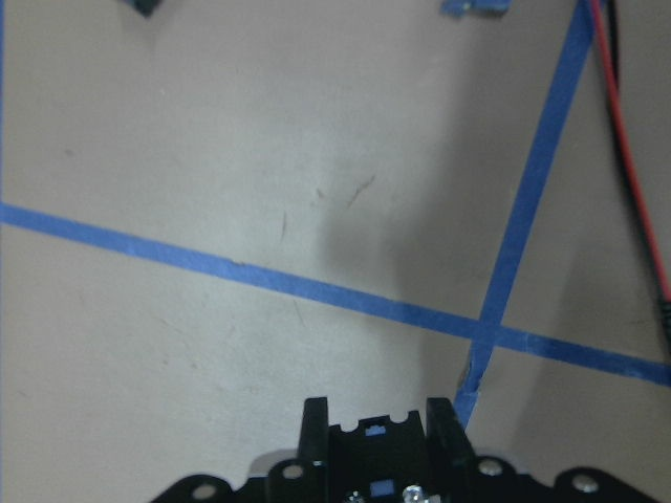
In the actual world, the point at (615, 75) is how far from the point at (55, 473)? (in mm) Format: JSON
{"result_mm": 352}
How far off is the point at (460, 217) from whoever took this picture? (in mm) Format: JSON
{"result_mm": 217}
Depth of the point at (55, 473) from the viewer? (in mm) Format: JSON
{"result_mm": 280}
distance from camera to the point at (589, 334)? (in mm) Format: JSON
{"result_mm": 225}
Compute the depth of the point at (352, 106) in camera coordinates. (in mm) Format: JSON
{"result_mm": 209}
